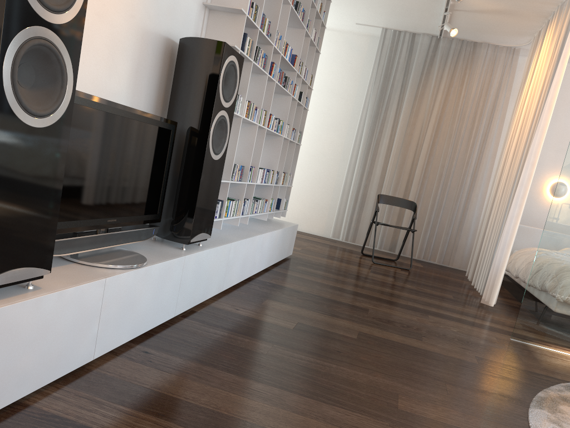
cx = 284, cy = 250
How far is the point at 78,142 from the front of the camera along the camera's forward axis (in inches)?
65.0

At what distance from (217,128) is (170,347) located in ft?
3.68

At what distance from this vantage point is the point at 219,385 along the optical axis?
5.96 ft

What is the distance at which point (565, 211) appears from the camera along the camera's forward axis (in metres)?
3.26

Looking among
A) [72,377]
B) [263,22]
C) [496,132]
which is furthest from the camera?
[496,132]

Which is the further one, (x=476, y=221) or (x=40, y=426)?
(x=476, y=221)

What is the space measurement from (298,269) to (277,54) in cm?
177

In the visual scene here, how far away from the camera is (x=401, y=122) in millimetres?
6224

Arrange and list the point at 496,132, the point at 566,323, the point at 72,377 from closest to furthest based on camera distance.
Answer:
the point at 72,377, the point at 566,323, the point at 496,132

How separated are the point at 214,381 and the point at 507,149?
4.50 meters

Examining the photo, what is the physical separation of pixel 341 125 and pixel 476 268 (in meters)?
2.80

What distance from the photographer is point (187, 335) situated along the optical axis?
88.1 inches

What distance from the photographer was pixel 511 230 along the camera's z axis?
13.5 ft

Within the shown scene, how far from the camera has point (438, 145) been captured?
622cm

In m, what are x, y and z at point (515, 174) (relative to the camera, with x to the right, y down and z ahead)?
(2.10, -0.69, 4.47)

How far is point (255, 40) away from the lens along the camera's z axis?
2.91 m

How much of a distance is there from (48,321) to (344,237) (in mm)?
5334

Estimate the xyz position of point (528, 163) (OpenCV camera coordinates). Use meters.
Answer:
(2.00, -0.72, 4.05)

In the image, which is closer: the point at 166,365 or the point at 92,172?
the point at 92,172

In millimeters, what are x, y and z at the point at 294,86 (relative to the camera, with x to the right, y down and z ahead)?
(73, -1316, 3933)

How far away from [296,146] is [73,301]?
3390mm

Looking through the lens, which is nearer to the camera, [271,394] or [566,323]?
[271,394]

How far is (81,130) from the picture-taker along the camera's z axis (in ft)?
5.41
